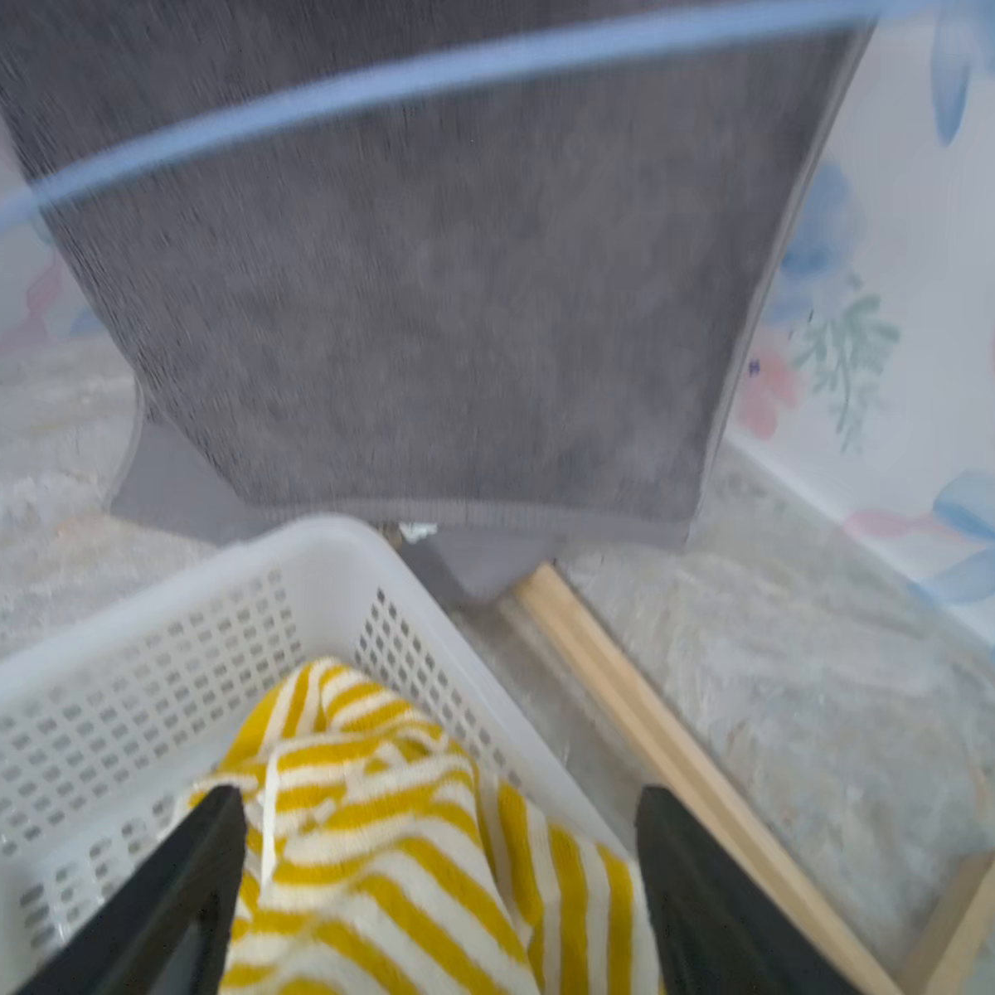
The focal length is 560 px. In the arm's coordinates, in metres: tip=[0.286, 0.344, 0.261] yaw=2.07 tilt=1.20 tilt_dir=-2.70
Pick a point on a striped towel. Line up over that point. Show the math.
Striped towel: pixel (373, 828)
Going straight down, the gripper lands at: (399, 917)
Offset right in the image ≈ -0.010 m
Offset up in the image ≈ 0.027 m
Image right, in the arm's axes = (cos(yaw), sin(yaw)) = (cos(2.07), sin(2.07)) = (-0.479, 0.878)
Image up, in the arm's axes = (-sin(yaw), cos(yaw)) = (-0.878, -0.479)
Move = offset right · image right + offset up · image up = -0.010 · (-0.479, 0.878) + 0.027 · (-0.878, -0.479) = (-0.019, -0.022) m
Goal = tip + move = (0.286, 0.344) + (-0.019, -0.022) = (0.267, 0.322) m
Length of the move = √((-0.019)² + (-0.022)²) = 0.029 m
Lined up before the move (within 0.02 m)? 0.029 ≥ 0.02, so no
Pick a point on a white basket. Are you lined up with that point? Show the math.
White basket: pixel (98, 653)
Going straight down, the gripper lands at: (399, 917)
Offset right in the image ≈ -0.138 m
Offset up in the image ≈ 0.091 m
Image right, in the arm's axes = (cos(yaw), sin(yaw)) = (cos(2.07), sin(2.07)) = (-0.479, 0.878)
Image up, in the arm's axes = (-sin(yaw), cos(yaw)) = (-0.878, -0.479)
Move = offset right · image right + offset up · image up = -0.138 · (-0.479, 0.878) + 0.091 · (-0.878, -0.479) = (-0.014, -0.165) m
Goal = tip + move = (0.286, 0.344) + (-0.014, -0.165) = (0.272, 0.179) m
Length of the move = √((-0.014)² + (-0.165)²) = 0.166 m
Lined up (within 0.02 m)? 0.166 ≥ 0.02, so no
